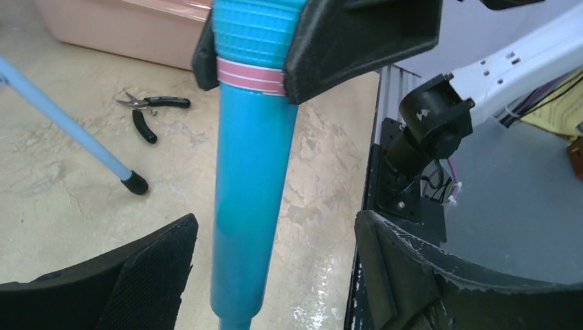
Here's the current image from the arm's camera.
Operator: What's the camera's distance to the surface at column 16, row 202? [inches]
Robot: 11.6 inches.
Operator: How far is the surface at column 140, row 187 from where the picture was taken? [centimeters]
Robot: 32.7 centimeters.
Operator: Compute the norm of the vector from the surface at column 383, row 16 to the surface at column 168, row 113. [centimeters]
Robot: 36.9 centimeters.
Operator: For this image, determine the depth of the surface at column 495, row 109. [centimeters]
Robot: 34.9 centimeters.
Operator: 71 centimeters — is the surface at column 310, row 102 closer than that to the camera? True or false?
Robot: True.
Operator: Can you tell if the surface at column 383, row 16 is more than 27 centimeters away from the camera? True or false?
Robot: False.
